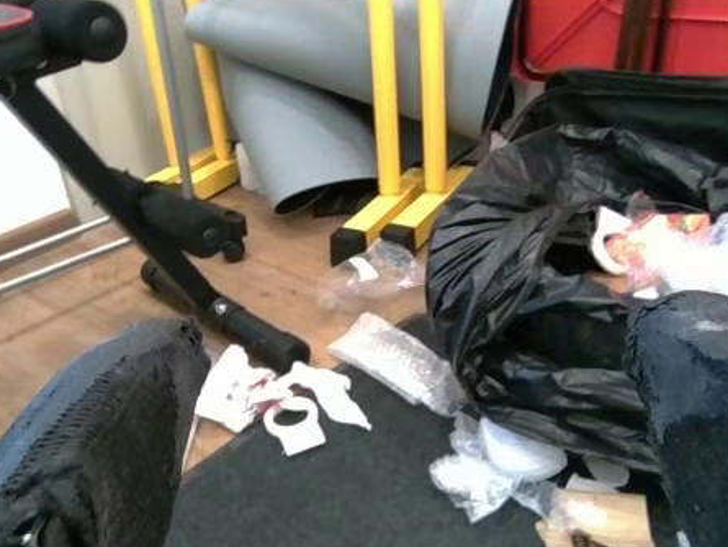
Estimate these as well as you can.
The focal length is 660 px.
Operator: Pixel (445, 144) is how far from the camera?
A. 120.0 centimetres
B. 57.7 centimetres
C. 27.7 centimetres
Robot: A. 120.0 centimetres
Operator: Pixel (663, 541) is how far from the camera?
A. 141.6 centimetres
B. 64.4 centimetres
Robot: B. 64.4 centimetres
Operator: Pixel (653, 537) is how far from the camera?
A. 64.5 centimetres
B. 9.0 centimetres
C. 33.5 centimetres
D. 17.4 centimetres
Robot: A. 64.5 centimetres
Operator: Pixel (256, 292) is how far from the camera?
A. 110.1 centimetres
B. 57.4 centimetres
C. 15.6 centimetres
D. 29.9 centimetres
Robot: A. 110.1 centimetres
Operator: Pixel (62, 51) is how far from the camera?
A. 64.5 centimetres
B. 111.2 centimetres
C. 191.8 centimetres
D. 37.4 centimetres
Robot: A. 64.5 centimetres
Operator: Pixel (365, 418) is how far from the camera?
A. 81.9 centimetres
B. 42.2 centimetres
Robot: A. 81.9 centimetres
